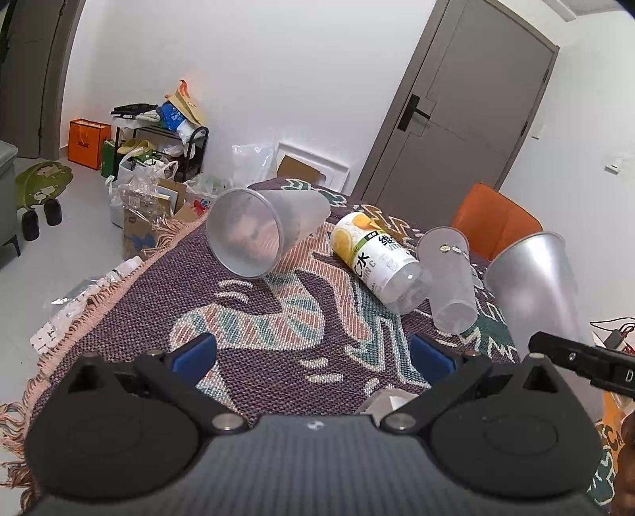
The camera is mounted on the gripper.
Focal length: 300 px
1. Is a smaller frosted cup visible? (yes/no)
yes
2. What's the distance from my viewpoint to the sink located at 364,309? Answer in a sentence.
No sink in view, so I can't say.
